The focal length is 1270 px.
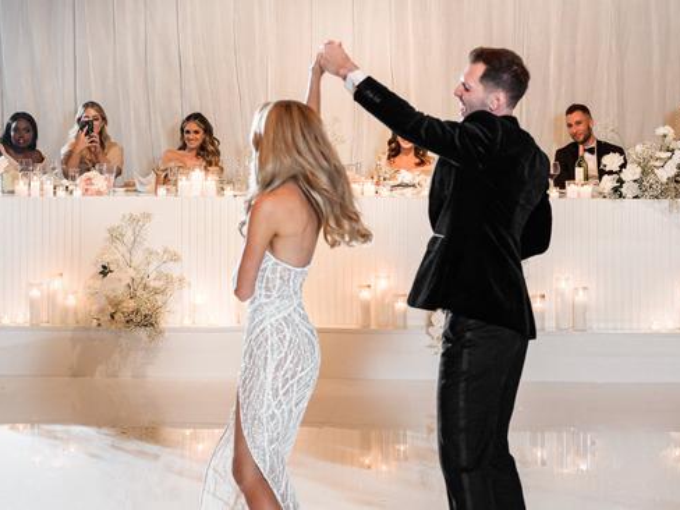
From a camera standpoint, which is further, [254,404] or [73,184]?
[73,184]

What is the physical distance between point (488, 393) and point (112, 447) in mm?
2238

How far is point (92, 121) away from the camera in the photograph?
8769mm

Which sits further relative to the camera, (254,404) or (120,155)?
(120,155)

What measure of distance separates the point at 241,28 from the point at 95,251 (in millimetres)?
3631

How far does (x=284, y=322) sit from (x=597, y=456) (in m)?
1.97

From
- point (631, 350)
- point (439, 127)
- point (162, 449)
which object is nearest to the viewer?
point (439, 127)

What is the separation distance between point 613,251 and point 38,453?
338 cm

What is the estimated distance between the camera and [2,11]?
33.5 ft

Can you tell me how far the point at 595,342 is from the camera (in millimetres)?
6746

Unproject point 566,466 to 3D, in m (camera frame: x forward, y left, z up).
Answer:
(4.69, -0.84, -0.78)

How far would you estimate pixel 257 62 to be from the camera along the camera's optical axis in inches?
397

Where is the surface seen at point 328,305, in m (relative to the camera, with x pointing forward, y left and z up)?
(6.90, 0.06, -0.28)

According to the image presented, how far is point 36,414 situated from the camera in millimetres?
5705

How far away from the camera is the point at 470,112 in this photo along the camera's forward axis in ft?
10.6

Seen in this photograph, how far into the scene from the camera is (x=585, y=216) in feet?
22.5

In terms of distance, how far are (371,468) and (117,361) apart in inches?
103

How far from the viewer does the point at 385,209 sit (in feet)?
22.6

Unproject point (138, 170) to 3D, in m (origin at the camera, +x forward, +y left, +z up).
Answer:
(10.08, 1.59, 0.67)

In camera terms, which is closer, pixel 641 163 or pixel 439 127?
pixel 439 127

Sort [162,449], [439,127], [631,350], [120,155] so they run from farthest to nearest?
[120,155] → [631,350] → [162,449] → [439,127]

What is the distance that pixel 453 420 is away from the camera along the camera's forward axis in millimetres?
3154

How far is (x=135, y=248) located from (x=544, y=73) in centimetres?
422
